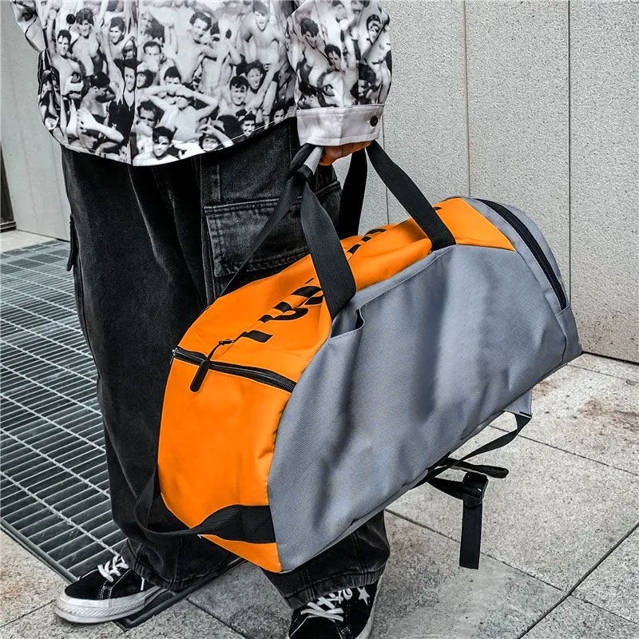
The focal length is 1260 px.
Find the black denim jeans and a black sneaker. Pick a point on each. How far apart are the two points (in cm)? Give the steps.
Black denim jeans: at (162, 296), depth ~ 181.7 cm
Black sneaker: at (105, 594), depth ~ 195.4 cm
Difference in the image plane ~ 47.1 cm
Depth difference = 195.4 - 181.7 = 13.7 cm
Straight-line distance = sqrt(difference in the image plane**2 + depth difference**2) = sqrt(47.1**2 + 13.7**2) = 49.1 cm
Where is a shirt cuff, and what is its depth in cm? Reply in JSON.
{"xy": [339, 125], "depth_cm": 155.8}
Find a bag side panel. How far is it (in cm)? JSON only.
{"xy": [405, 389], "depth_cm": 156.7}
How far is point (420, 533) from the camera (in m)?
2.102
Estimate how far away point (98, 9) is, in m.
1.590
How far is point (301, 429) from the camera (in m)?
1.502
